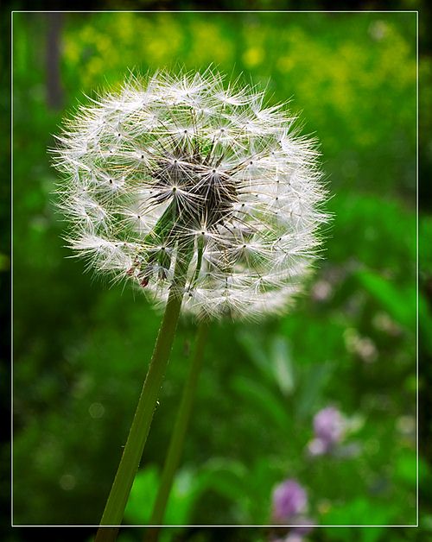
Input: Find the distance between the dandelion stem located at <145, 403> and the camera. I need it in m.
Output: approx. 0.182 m
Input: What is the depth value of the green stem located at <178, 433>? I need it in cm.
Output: approx. 21.5 cm
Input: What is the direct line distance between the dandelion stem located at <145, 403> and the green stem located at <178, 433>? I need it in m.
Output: approx. 0.034 m
